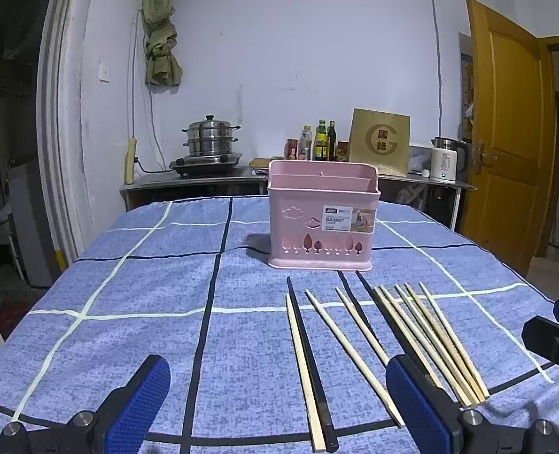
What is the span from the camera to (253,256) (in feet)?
1.367

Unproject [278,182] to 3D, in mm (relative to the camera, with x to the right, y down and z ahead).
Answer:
(-2, -63, 405)

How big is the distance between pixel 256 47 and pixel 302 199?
162.2 cm

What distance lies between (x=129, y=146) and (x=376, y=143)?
1206 mm

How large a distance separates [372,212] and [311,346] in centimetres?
19.9

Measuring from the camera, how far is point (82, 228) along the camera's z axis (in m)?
1.056

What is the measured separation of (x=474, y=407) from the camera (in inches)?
6.11

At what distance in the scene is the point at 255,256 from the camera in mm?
421

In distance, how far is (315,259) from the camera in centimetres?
39.0

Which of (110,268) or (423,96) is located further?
(423,96)

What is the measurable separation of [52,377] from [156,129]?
1773 millimetres

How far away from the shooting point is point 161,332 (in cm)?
25.1

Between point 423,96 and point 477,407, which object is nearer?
point 477,407

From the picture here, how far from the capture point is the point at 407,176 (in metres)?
1.370

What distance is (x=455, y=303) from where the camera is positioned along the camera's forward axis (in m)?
0.302

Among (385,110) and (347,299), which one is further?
(385,110)

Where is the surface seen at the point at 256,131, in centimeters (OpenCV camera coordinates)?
(-13.7, -59.4, 170.9)

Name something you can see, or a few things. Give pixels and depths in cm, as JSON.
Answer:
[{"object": "pink basket", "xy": [321, 216], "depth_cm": 37.0}, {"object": "gold box", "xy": [380, 142], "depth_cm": 128.0}, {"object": "white kettle", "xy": [445, 159], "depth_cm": 128.5}, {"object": "counter", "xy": [94, 324], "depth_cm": 25.5}]
